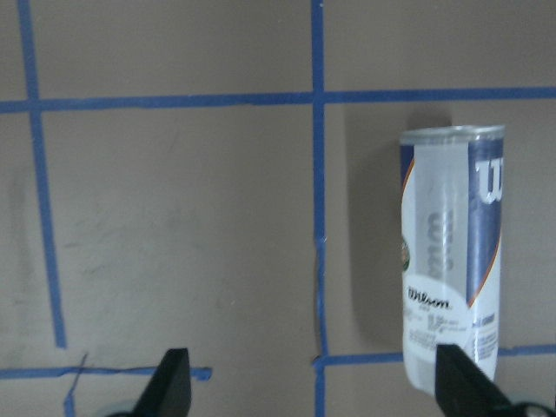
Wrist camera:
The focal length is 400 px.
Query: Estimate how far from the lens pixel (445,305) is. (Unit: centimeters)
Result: 30.1 cm.
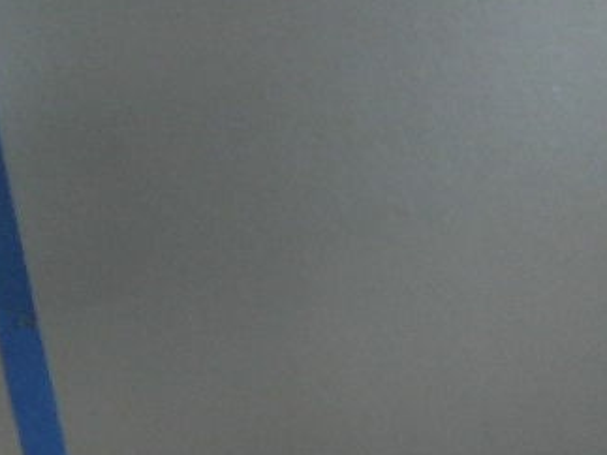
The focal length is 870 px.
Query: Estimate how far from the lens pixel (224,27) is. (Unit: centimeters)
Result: 20.9 cm.
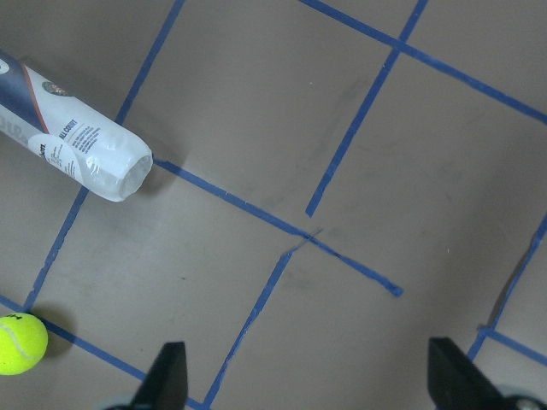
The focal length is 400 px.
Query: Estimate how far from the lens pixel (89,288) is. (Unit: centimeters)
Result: 46.5 cm.
